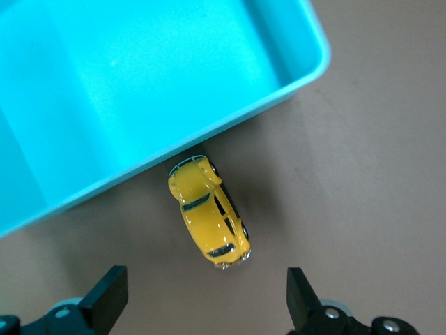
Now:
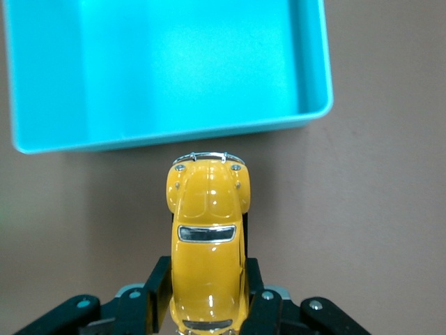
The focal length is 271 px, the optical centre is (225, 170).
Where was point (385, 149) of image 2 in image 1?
[399, 89]
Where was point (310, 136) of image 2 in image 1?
[303, 106]
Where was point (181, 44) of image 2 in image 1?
[109, 50]
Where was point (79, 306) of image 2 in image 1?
on the gripper
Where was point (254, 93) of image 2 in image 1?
[217, 78]
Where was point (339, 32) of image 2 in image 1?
out of view
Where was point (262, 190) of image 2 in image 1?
[268, 190]
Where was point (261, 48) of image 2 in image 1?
[207, 20]
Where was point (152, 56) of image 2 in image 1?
[81, 77]
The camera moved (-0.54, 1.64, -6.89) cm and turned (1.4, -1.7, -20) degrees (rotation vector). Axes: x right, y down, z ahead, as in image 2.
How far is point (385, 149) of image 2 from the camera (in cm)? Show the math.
Match in image 1: (399, 89)
Lens distortion: small
Without the rotation = (399, 89) rotated by (-1.4, 1.7, 20) degrees = (426, 161)
Shift in x = 426 − 385 = 41 px
Pixels from centre = 426 − 225 = 201 px
Depth = (focal length × move right − pixels from centre × move ahead) ÷ shift = (271 × (-0.54) − 201 × (-6.89)) ÷ 41 = (-146.34 − (-1384.89)) ÷ 41 = 1238.55 ÷ 41 = 30.2 cm
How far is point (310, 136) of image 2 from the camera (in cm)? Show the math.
Match in image 1: (303, 106)
Lens distortion: small
Without the rotation = (303, 106) rotated by (-1.4, 1.7, 20) degrees = (328, 144)
Shift in x = 328 − 310 = 18 px
Pixels from centre = 328 − 225 = 103 px
Depth = (focal length × move right − pixels from centre × move ahead) ÷ shift = (271 × (-0.54) − 103 × (-6.89)) ÷ 18 = (-146.34 − (-709.67)) ÷ 18 = 563.33 ÷ 18 = 31.3 cm
